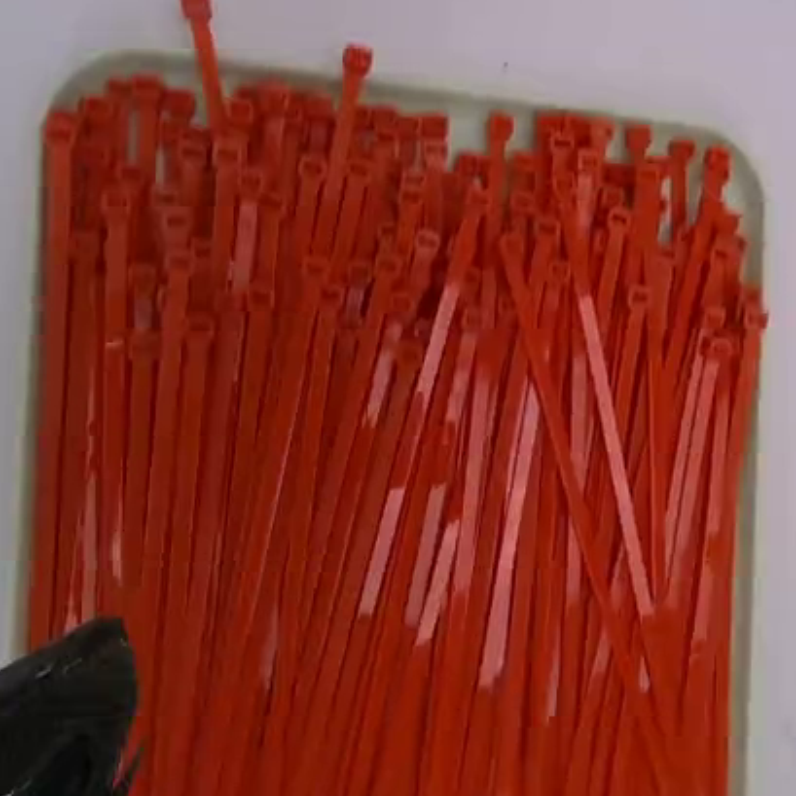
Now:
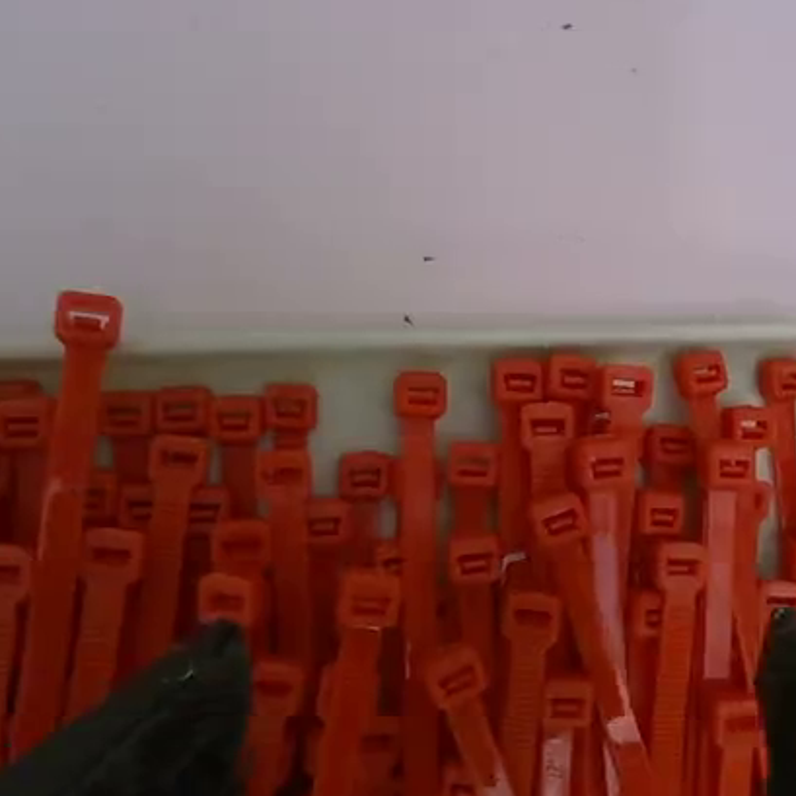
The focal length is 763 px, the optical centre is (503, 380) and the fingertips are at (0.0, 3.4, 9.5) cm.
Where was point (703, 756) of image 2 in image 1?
[622, 311]
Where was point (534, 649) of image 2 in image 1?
[546, 244]
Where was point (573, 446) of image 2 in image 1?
[573, 153]
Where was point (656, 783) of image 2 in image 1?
[597, 314]
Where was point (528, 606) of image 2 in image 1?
[545, 223]
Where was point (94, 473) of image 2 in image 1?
[350, 145]
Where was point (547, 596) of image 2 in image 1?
[554, 220]
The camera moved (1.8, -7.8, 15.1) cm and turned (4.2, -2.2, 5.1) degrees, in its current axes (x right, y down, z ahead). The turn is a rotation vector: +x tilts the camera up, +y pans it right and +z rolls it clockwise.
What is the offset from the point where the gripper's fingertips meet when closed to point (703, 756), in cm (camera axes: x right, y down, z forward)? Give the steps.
Same point in image 1: (622, 311)
Lens distortion: small
With the camera's turn undone = (622, 311) rotated by (-4.2, 2.2, -5.1) degrees = (647, 355)
Parallax in y = 355 − 756 = -401 px
Pixels from centre = 355 − 380 = -25 px
Depth = (focal length × move down − pixels from centre × move ahead) / parallax = (763 × (-7.8) − (-25) × 15.1) / (-401) = (-5951.4 − (-377.5)) / (-401) = -5573.9 / (-401) = 13.9 cm
Right of the camera = (x − centre x) × depth / focal length = (703 − 503) × 13.9 / 763 = 3.6 cm
Down from the camera = (y − centre y) × depth / focal length = (756 − 380) × 13.9 / 763 = 6.8 cm
Offset = (right, down, depth) − fingertips = (3.6, 6.8, 13.9) − (0.0, 3.4, 9.5) = (3.6, 3.4, 4.4) cm
Between the fingers? no
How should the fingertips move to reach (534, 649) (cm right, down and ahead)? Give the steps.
Same point in image 1: (546, 244)
Lens distortion: small
With the camera's turn undone = (546, 244) rotated by (-4.2, 2.2, -5.1) degrees = (565, 296)
Parallax in y = 296 − 649 = -353 px
Pixels from centre = 296 − 380 = -84 px
Depth = (focal length × move down − pixels from centre × move ahead) / parallax = (763 × (-7.8) − (-84) × 15.1) / (-353) = (-5951.4 − (-1268.4)) / (-353) = -4683 / (-353) = 13.3 cm
Right of the camera = (x − centre x) × depth / focal length = (534 − 503) × 13.3 / 763 = 0.5 cm
Down from the camera = (y − centre y) × depth / focal length = (649 − 380) × 13.3 / 763 = 4.7 cm
Offset = (right, down, depth) − fingertips = (0.5, 4.7, 13.3) − (0.0, 3.4, 9.5) = (0.5, 1.3, 3.8) cm
Between the fingers? no
